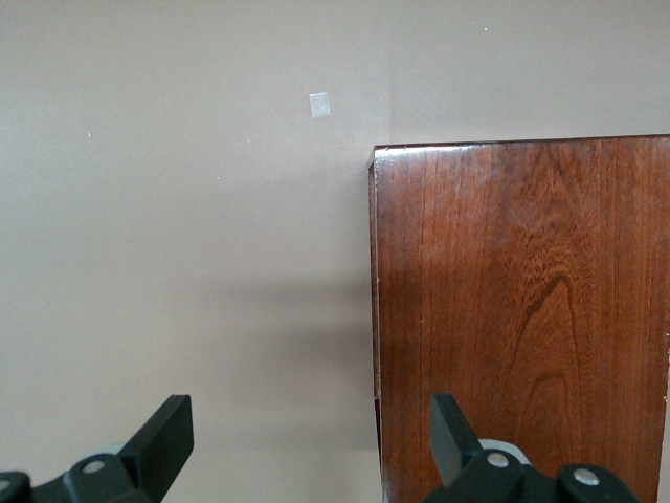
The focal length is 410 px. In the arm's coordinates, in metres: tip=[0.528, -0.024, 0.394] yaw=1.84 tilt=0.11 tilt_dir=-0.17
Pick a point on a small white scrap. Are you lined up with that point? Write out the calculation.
Small white scrap: pixel (319, 104)
Where the gripper would land: (344, 247)
Gap right in the picture ≈ -0.030 m
Gap up in the picture ≈ 0.189 m
Picture right, in the arm's axes = (cos(yaw), sin(yaw)) = (cos(1.84), sin(1.84)) = (-0.266, 0.964)
Picture up, in the arm's axes = (-sin(yaw), cos(yaw)) = (-0.964, -0.266)
Move = gap right * picture right + gap up * picture up = -0.030 * (-0.266, 0.964) + 0.189 * (-0.964, -0.266) = (-0.174, -0.079) m
Target = tip + move = (0.528, -0.024) + (-0.174, -0.079) = (0.354, -0.103) m
Distance to move = sqrt((-0.174)^2 + (-0.079)^2) = 0.191 m
Lined up (within 0.02 m)? 0.191 >= 0.02, so no
